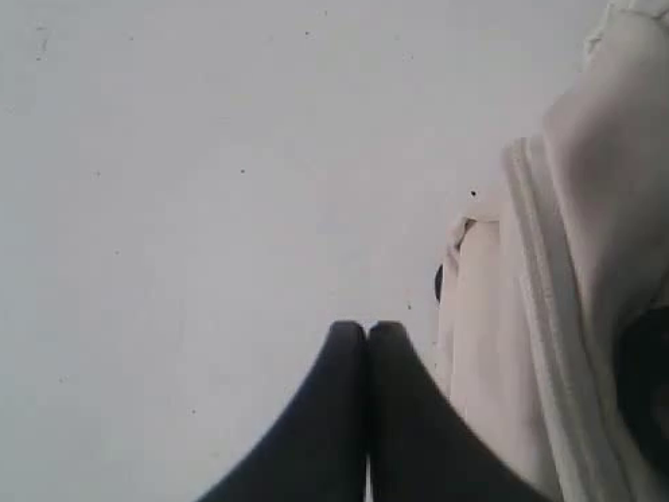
For this image, determine the depth of the point at (x=277, y=236).
0.354 metres

Depth reading at the point at (x=294, y=325)?
0.345 metres

Could you check if the point at (x=337, y=182) is closer to the camera than 0.6 metres? Answer yes or no.
Yes

